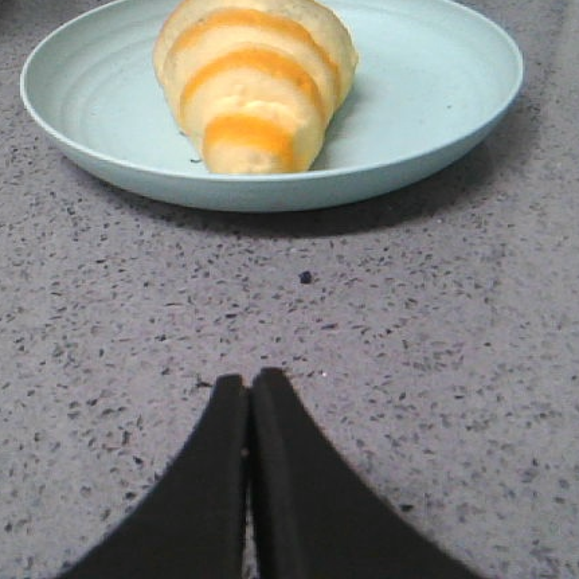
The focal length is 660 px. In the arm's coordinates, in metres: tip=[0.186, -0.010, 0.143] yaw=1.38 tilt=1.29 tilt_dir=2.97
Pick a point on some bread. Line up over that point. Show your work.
Bread: at (251, 74)
Where the gripper would land: (272, 533)
Error right in the picture ≈ 0.001 m
Error up in the picture ≈ 0.146 m
Picture right, in the arm's axes = (cos(yaw), sin(yaw)) = (cos(1.38), sin(1.38)) = (0.190, 0.982)
Picture up, in the arm's axes = (-sin(yaw), cos(yaw)) = (-0.982, 0.190)
Move = error right × picture right + error up × picture up = 0.001 × (0.190, 0.982) + 0.146 × (-0.982, 0.190) = (-0.143, 0.029) m
Goal = tip + move = (0.186, -0.010) + (-0.143, 0.029) = (0.043, 0.019) m
Length of the move = √((-0.143)² + 0.029²) = 0.146 m
Already lined up (within 0.02 m)? 0.146 ≥ 0.02, so no
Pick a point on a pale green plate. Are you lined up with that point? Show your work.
Pale green plate: at (423, 82)
Where the gripper would land: (272, 533)
Error right in the picture ≈ 0.077 m
Error up in the picture ≈ 0.205 m
Picture right, in the arm's axes = (cos(yaw), sin(yaw)) = (cos(1.38), sin(1.38)) = (0.190, 0.982)
Picture up, in the arm's axes = (-sin(yaw), cos(yaw)) = (-0.982, 0.190)
Move = error right × picture right + error up × picture up = 0.077 × (0.190, 0.982) + 0.205 × (-0.982, 0.190) = (-0.187, 0.115) m
Goal = tip + move = (0.186, -0.010) + (-0.187, 0.115) = (-0.001, 0.105) m
Length of the move = √((-0.187)² + 0.115²) = 0.220 m
Lined up (within 0.02 m)? 0.220 ≥ 0.02, so no
